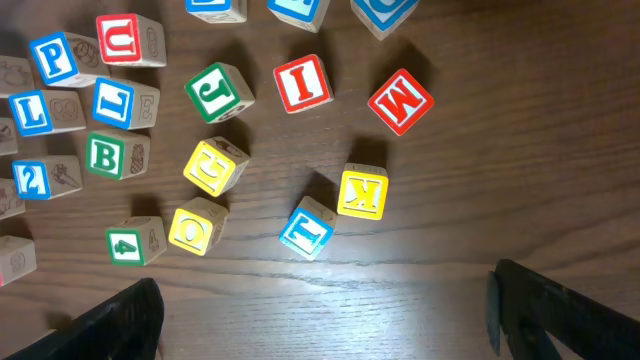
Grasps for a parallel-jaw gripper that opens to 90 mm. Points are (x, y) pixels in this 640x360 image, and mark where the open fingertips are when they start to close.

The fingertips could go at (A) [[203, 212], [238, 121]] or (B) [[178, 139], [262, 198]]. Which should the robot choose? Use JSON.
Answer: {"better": "B", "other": "blocked"}

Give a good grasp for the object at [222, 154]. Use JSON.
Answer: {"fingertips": [[195, 143], [251, 183]]}

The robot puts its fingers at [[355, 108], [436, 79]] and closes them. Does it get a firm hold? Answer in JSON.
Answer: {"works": true}

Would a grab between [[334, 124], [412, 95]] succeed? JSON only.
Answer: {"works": false, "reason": "finger_hits_object"}

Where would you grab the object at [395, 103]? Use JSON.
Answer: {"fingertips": [[370, 74], [423, 130]]}

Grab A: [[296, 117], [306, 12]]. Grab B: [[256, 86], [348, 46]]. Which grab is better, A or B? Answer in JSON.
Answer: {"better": "B", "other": "blocked"}

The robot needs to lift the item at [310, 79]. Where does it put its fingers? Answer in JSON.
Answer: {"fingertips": [[272, 97], [344, 73]]}

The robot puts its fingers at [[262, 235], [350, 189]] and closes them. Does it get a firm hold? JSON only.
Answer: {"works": false, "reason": "blocked"}

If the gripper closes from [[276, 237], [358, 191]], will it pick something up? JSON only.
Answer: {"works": false, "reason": "blocked"}

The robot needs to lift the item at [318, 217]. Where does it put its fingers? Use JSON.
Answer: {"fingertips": [[282, 203], [339, 241]]}

